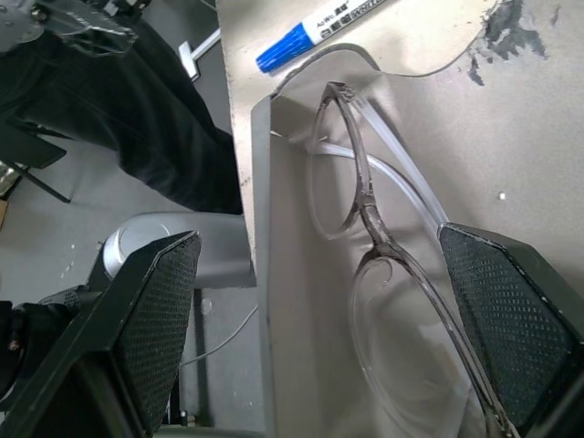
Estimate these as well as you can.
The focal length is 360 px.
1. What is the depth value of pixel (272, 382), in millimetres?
Its depth is about 104 mm.
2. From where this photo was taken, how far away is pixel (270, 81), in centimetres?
Somewhere near 20.2 cm.
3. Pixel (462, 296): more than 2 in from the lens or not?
Yes.
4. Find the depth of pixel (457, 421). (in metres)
Pixel (457, 421) sits about 0.103 m away.
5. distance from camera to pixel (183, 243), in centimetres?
9.1 cm.
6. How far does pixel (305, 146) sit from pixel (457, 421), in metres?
Estimated: 0.113 m.
